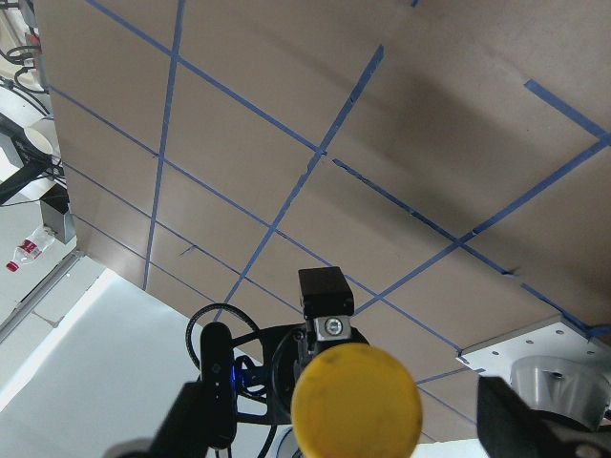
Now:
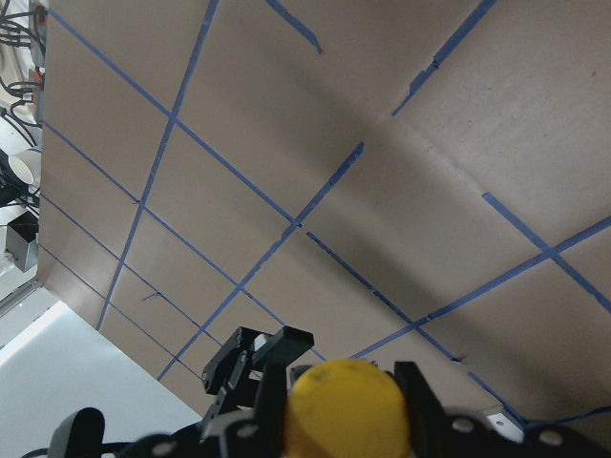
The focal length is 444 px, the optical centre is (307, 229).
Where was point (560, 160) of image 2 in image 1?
out of view
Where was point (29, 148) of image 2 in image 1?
[42, 117]
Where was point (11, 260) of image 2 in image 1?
[51, 234]
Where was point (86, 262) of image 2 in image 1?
[120, 225]
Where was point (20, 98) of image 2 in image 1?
[22, 66]
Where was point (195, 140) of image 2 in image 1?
[201, 77]
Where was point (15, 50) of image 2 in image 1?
[6, 12]
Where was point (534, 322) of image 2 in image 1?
[592, 221]
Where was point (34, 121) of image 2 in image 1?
[41, 88]
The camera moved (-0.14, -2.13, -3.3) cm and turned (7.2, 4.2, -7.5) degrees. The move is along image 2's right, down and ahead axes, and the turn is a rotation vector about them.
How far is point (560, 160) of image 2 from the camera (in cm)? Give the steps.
Match in image 1: out of view, so can't triangulate
Estimated depth ≈ 43.7 cm
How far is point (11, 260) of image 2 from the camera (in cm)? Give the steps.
Match in image 1: (51, 234)
Lens distortion: small
Corrected for the turn = (51, 234) rotated by (-7.2, -4.2, 7.5) degrees = (2, 254)
Disparity in x = 2 - 11 = -9 px, too small to triangulate
Estimated depth ≈ 133.6 cm
